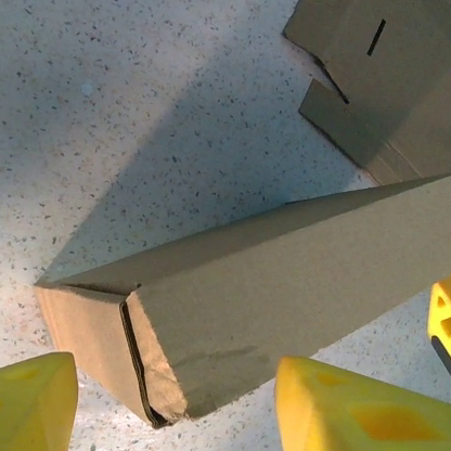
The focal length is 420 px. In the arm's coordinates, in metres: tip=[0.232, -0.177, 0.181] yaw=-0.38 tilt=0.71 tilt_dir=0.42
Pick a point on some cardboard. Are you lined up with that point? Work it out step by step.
Cardboard: at (185, 323)
Going straight down, the gripper lands at: (57, 306)
Gap right in the image ≈ 0.016 m
Gap up in the image ≈ 0.005 m (as if seen from straight overhead; perspective puts the point's pixel below the landing spot)
Image right, in the arm's axes = (cos(yaw), sin(yaw)) = (cos(-0.38), sin(-0.38)) = (0.929, -0.371)
Image up, in the arm's axes = (-sin(yaw), cos(yaw)) = (0.371, 0.929)
Move = gap right × image right + gap up × image up = 0.016 × (0.929, -0.371) + 0.005 × (0.371, 0.929) = (0.017, -0.001) m
Goal = tip + move = (0.232, -0.177) + (0.017, -0.001) = (0.249, -0.178) m
Distance to move = √(0.017² + (-0.001)²) = 0.017 m
Lined up (within 0.02 m)? 0.017 < 0.02, so yes
